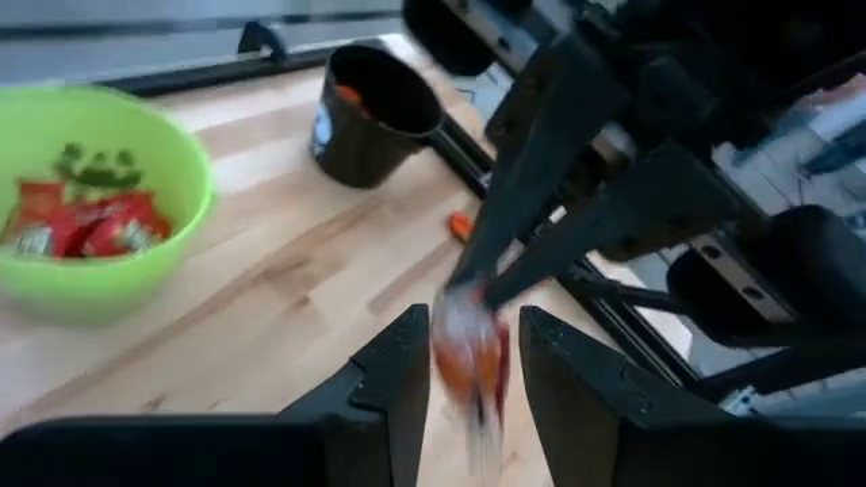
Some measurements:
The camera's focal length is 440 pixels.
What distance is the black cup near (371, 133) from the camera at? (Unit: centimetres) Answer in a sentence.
The camera sees the black cup near (371, 133) at a depth of 45.8 centimetres.
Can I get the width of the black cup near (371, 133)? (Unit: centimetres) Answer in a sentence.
To grasp the black cup near (371, 133), the gripper must open about 11.7 centimetres.
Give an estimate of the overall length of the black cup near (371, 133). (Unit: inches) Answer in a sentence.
The longest measurement of the black cup near (371, 133) is around 6.6 inches.
